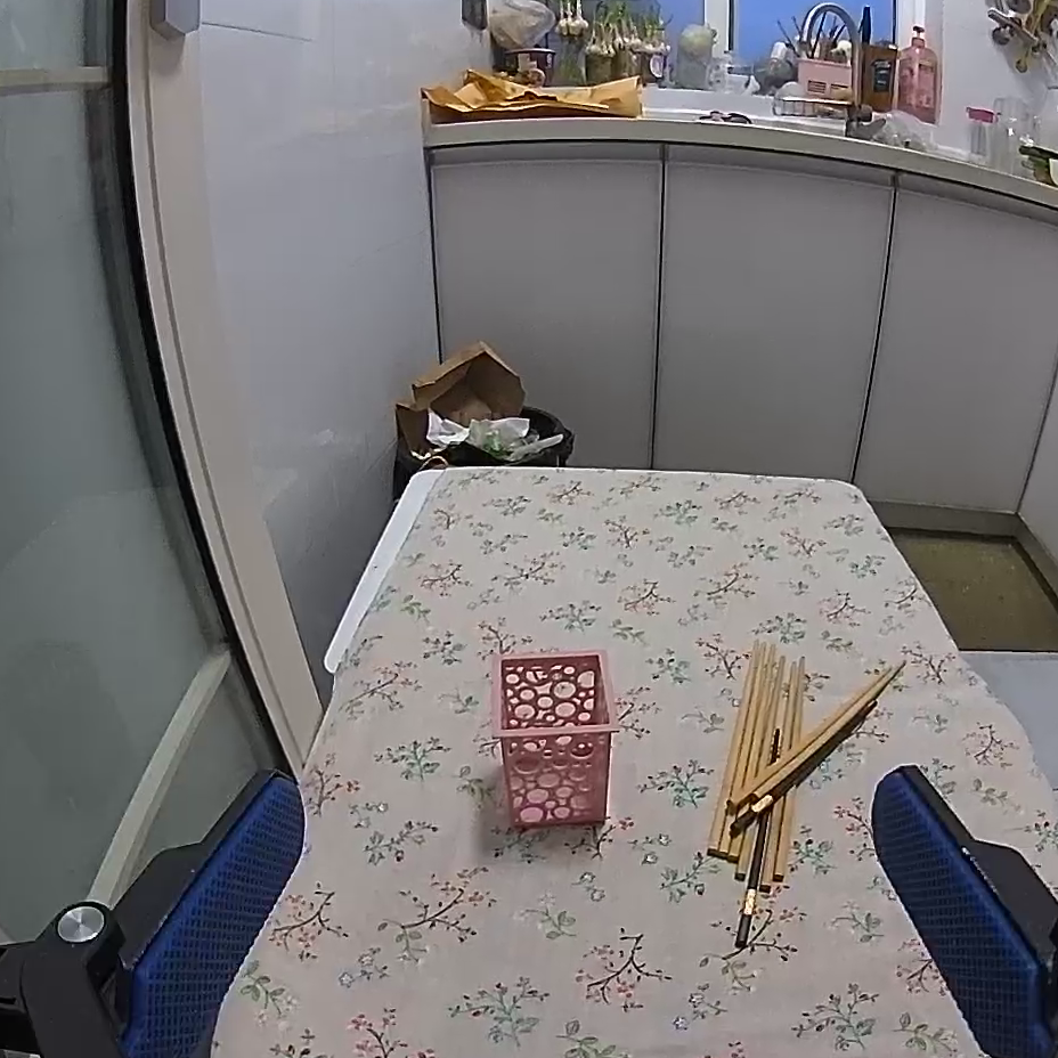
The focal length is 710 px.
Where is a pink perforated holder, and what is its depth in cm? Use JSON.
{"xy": [537, 781], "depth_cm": 44.8}
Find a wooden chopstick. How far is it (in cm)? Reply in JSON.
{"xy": [753, 796], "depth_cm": 48.2}
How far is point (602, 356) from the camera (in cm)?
122.0
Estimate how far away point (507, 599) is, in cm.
68.6
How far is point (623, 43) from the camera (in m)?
1.313
